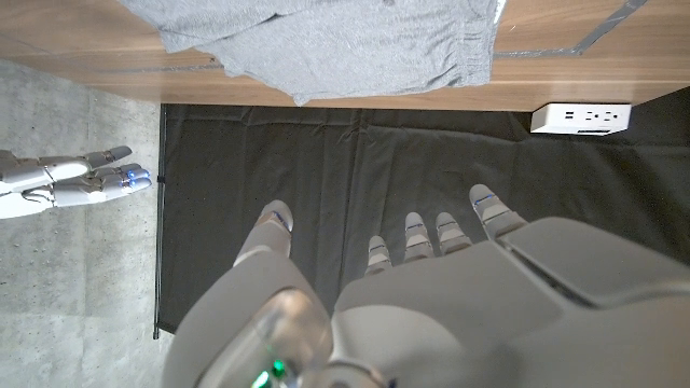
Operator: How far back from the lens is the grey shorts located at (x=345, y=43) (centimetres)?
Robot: 36.0 cm
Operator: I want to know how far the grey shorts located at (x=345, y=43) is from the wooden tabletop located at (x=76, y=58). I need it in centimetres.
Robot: 68.8 cm
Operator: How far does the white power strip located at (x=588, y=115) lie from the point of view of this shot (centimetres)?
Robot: 48.3 cm
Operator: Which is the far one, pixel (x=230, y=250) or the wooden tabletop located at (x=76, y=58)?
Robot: pixel (x=230, y=250)
